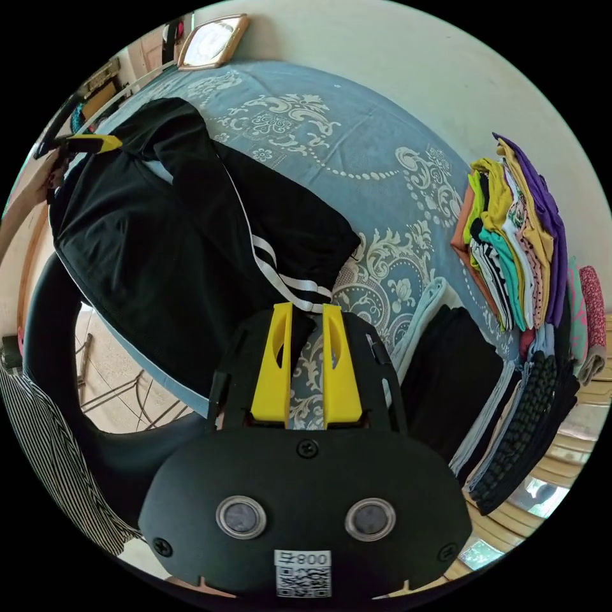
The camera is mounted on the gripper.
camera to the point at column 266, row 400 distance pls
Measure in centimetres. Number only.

6.3

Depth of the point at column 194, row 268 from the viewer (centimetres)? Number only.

19.3

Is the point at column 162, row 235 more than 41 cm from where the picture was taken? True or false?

False

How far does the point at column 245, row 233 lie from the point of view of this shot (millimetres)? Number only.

202

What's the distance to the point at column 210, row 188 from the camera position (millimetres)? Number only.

198

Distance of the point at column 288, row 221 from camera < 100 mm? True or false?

False

